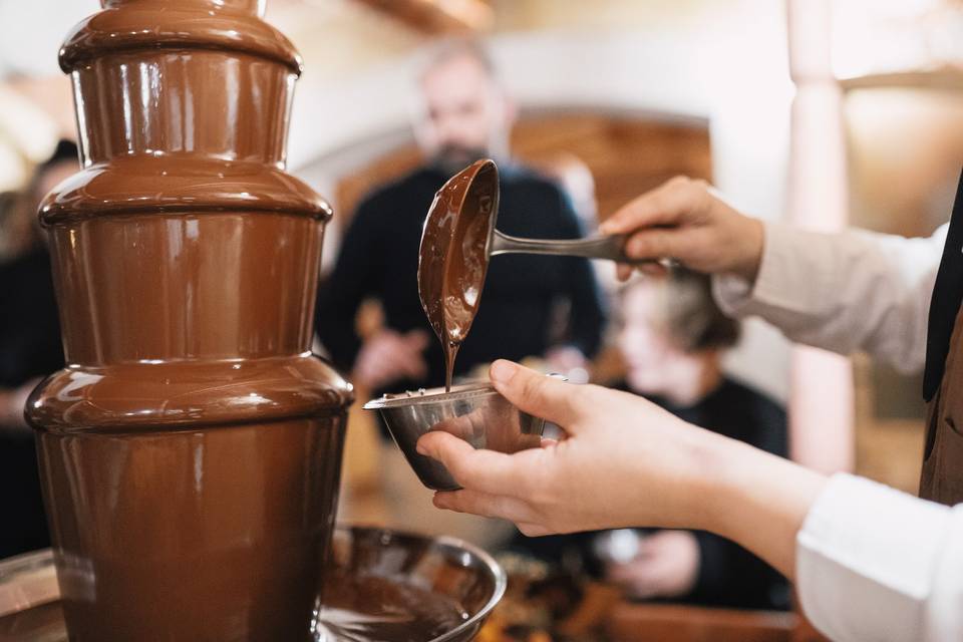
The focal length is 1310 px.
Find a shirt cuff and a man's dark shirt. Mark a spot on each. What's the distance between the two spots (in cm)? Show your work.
Shirt cuff: at (765, 279), depth ≈ 136.0 cm
Man's dark shirt: at (505, 285), depth ≈ 223.9 cm
Offset in the image plane ≈ 25.5 cm
Depth offset = 223.9 − 136.0 = 87.9 cm
Distance = √(offset in the image plane² + depth offset²) = √(25.5² + 87.9²) = 91.5 cm
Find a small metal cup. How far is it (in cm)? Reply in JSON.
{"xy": [456, 420], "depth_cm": 103.2}
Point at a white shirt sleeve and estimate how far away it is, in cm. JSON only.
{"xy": [844, 291], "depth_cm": 134.5}
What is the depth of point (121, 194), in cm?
102.5
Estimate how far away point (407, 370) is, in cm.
218.1
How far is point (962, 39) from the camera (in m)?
2.028
